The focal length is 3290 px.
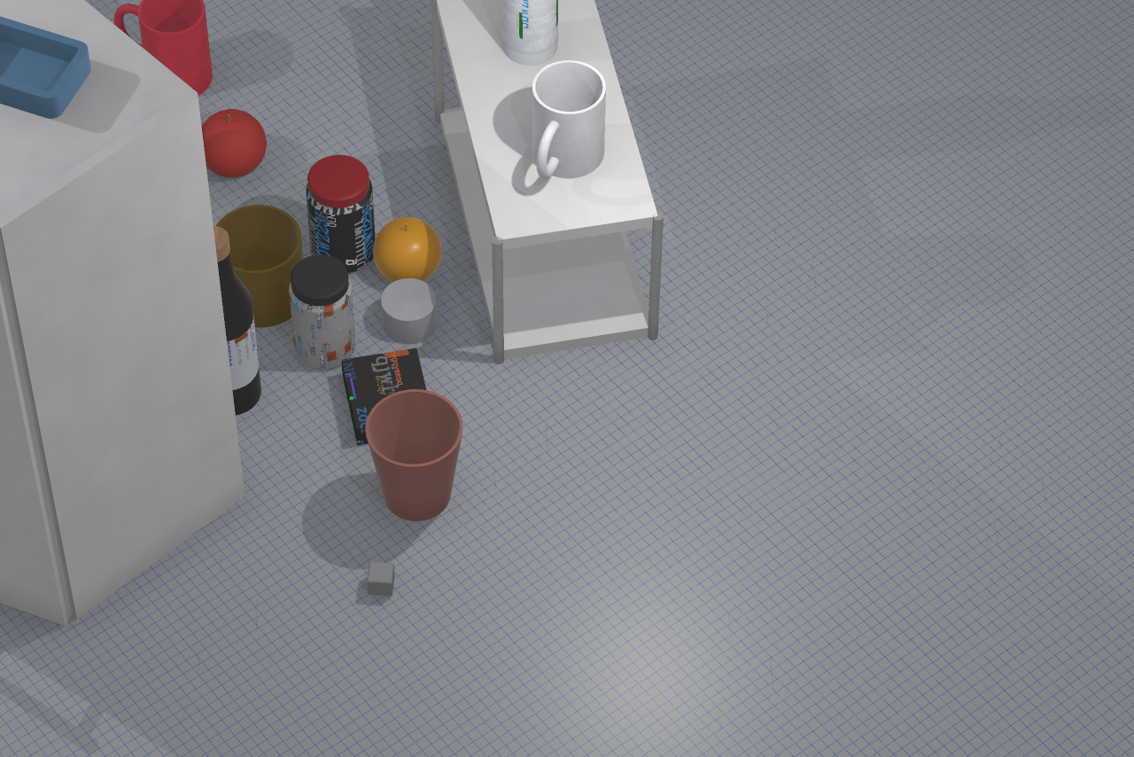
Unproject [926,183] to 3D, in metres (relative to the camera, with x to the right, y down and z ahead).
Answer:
(0.372, -0.201, 3.398)

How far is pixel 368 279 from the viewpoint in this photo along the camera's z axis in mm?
3312

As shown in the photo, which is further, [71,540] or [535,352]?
[535,352]

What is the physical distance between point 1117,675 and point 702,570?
39.7cm

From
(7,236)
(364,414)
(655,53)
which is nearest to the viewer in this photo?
(7,236)

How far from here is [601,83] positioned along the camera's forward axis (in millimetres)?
3116

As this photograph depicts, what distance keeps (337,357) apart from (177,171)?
511 millimetres

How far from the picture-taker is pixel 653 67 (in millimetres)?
3497

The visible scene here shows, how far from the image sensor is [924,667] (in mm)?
3030

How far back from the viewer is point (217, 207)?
3370 millimetres

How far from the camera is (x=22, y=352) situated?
2.748m

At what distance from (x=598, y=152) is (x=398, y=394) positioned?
0.998ft

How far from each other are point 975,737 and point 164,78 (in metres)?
0.946

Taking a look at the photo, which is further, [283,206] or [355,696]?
[283,206]

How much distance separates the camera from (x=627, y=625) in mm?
3056

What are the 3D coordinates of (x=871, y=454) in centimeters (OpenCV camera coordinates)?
(29.5, 7.3, 318.1)

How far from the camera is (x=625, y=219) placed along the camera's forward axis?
312.4cm
